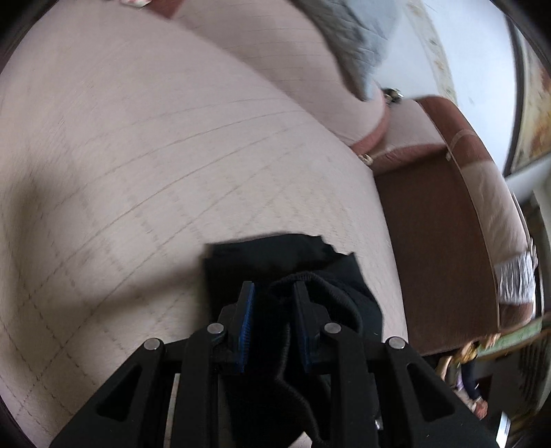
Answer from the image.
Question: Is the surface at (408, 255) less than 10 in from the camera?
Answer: No.

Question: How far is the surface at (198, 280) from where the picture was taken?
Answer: Its depth is about 6.3 in.

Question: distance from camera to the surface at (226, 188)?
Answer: The depth is 8.4 in.

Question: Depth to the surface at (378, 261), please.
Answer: 19.4 in from the camera.

